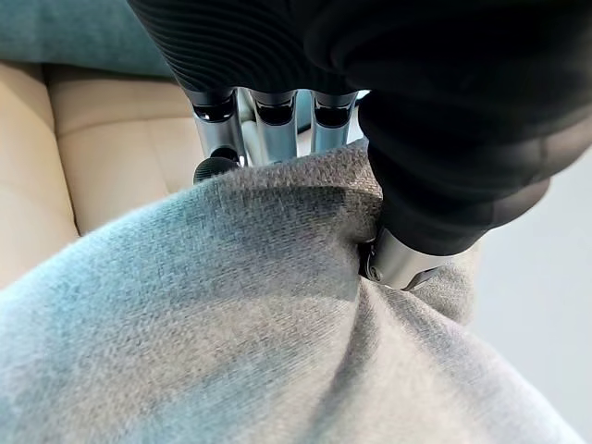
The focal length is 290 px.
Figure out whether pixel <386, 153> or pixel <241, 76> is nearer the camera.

pixel <386, 153>

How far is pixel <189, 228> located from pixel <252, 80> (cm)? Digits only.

4.6

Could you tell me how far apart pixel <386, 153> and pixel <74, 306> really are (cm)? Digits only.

9.0

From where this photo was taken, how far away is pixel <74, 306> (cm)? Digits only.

8.0

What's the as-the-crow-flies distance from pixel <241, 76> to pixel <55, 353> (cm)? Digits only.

9.1

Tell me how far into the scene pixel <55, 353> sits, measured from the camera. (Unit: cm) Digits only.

7.8

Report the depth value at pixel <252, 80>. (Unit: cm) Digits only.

8.2

